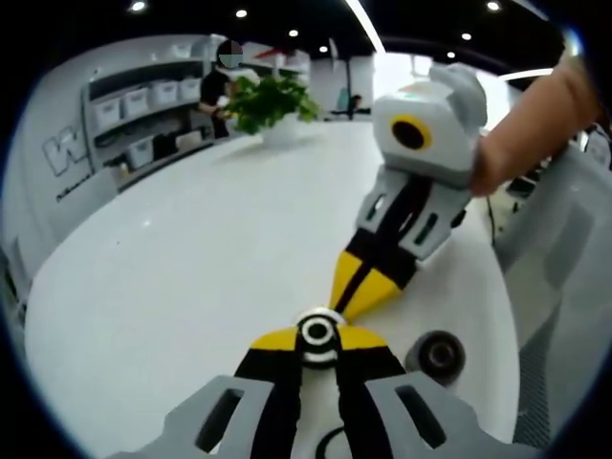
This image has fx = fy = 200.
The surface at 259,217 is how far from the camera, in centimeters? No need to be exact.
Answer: 28 centimetres, roughly.
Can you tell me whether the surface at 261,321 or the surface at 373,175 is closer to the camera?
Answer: The surface at 261,321, I think.
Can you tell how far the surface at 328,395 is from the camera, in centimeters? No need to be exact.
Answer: I'd say 10 centimetres.
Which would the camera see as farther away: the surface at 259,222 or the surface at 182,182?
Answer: The surface at 182,182 is further.
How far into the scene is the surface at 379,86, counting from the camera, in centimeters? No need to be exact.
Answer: I'd say 357 centimetres.
